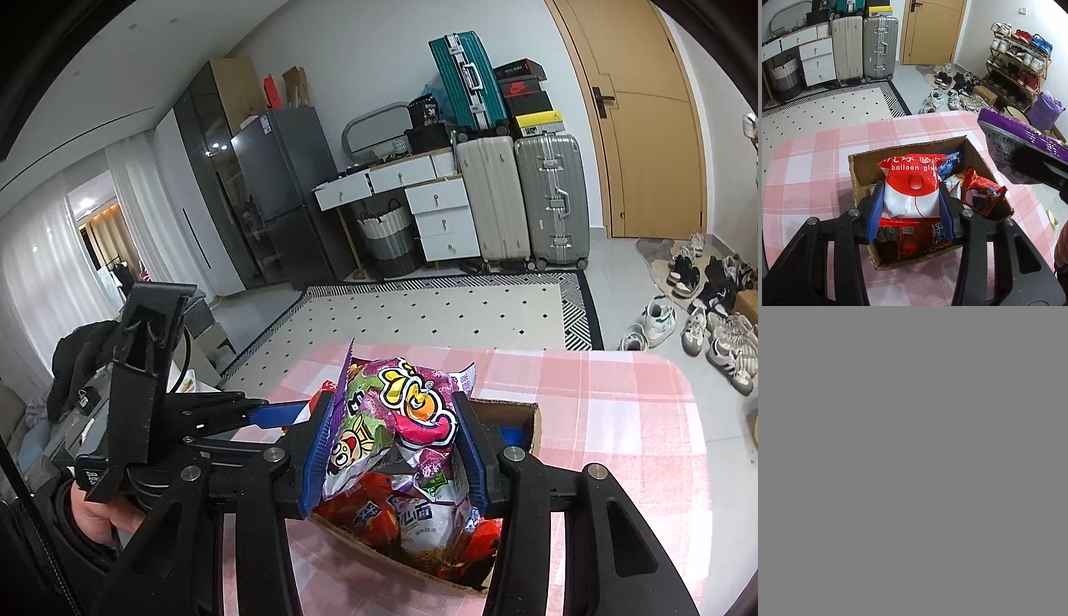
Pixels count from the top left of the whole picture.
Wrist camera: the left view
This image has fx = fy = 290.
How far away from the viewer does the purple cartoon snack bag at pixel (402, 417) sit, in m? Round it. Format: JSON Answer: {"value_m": 0.10}
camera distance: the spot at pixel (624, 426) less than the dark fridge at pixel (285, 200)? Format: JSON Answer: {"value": true}
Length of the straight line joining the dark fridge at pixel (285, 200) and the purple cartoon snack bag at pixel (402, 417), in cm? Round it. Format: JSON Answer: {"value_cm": 225}
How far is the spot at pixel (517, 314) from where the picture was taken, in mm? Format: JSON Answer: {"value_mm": 1236}
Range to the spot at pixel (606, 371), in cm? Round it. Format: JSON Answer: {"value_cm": 32}
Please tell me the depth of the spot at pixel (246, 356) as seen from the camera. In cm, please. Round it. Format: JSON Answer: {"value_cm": 177}
